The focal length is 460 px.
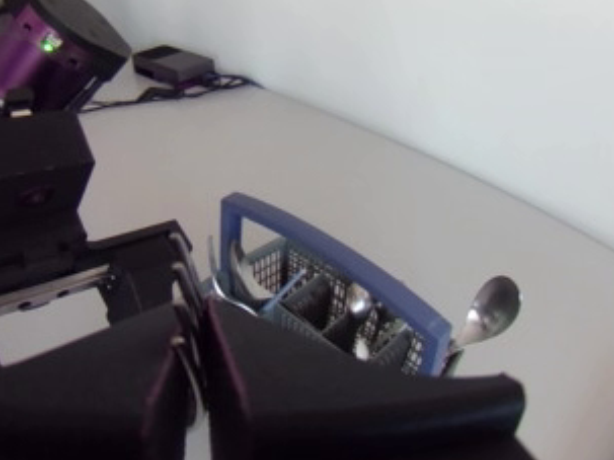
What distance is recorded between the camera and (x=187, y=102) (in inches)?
40.23

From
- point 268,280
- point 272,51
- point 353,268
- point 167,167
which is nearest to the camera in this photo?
point 353,268

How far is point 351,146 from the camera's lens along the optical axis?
0.870 m

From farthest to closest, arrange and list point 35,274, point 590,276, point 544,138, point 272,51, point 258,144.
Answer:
point 272,51
point 258,144
point 544,138
point 590,276
point 35,274

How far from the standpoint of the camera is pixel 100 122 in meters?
0.940

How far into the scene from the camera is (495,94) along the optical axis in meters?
0.710

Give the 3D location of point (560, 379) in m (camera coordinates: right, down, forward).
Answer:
(0.310, 0.180, 0.471)

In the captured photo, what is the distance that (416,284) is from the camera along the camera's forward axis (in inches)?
23.35

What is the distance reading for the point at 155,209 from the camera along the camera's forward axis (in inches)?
27.41

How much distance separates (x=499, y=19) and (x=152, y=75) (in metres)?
0.881

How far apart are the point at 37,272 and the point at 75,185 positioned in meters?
0.043

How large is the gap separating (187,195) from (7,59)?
555 millimetres

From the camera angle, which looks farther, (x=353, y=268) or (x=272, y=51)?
(x=272, y=51)

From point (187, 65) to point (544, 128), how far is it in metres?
0.840

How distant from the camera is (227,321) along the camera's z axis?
86 millimetres

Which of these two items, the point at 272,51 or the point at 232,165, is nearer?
the point at 232,165

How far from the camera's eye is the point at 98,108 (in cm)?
99.8

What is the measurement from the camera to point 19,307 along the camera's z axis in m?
0.180

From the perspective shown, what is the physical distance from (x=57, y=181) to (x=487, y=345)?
50.1 centimetres

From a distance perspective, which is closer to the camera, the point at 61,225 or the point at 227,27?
the point at 61,225

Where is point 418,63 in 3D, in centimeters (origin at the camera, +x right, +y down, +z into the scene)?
(21.3, -29.2, 78.5)

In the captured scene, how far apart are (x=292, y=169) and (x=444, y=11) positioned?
0.387m

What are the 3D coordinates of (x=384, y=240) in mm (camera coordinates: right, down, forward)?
(112, 16, 661)
